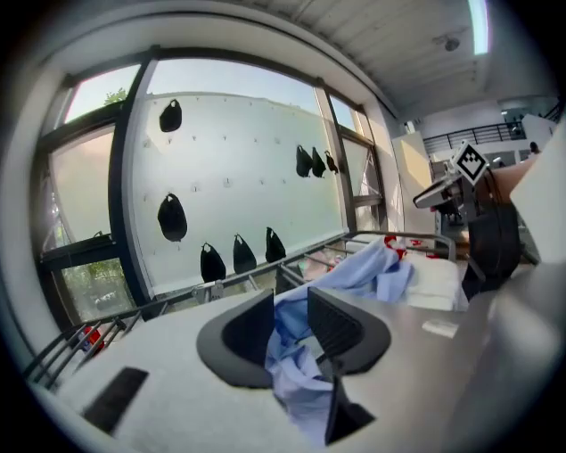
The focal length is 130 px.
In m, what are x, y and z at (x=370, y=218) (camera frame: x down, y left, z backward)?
(-0.111, -1.326, -1.840)

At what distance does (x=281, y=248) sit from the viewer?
93.8cm

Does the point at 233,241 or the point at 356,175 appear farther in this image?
the point at 356,175

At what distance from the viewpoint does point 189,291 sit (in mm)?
342

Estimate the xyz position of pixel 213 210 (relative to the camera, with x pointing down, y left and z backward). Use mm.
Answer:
(-96, 409, -745)

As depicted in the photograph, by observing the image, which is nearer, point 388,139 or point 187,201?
point 187,201

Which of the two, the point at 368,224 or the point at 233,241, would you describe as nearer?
the point at 233,241

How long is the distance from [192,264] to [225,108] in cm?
105.4

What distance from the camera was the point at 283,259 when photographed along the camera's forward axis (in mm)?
477

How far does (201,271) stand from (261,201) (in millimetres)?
567

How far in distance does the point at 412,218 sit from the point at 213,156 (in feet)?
7.307

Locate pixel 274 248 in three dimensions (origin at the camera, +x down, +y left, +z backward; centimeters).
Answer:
(14.8, 6.0, -90.8)

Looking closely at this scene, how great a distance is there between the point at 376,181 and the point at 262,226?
1776mm

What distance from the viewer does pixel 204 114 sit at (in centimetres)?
66.3

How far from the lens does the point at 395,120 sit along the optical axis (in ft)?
5.538

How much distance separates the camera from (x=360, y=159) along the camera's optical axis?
1.530 metres

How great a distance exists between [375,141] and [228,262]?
7.658 ft

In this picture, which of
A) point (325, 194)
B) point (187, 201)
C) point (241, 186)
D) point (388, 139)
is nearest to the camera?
point (187, 201)

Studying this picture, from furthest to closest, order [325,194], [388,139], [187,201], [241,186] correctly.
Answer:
1. [388,139]
2. [325,194]
3. [241,186]
4. [187,201]

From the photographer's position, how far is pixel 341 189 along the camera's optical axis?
1.239 m

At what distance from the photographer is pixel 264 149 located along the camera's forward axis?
881 mm

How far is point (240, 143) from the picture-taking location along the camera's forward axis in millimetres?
797

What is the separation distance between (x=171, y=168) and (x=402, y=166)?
234.8 cm
